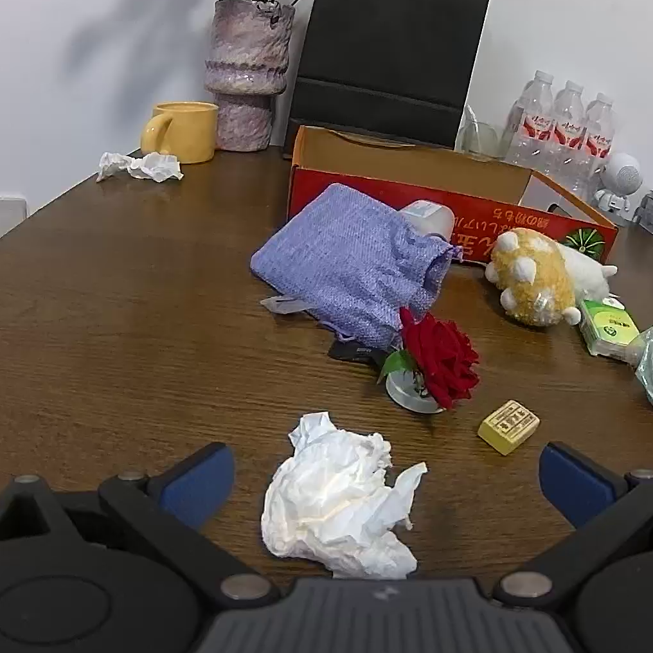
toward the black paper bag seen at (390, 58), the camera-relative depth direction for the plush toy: farther
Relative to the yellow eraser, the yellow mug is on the left in the image.
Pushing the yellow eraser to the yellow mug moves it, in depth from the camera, farther
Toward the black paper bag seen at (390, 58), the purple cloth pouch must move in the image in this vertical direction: up.
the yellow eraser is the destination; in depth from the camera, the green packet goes closer
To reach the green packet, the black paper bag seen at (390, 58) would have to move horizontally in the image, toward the right.
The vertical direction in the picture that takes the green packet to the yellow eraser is down.
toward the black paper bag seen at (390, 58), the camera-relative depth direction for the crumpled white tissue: farther
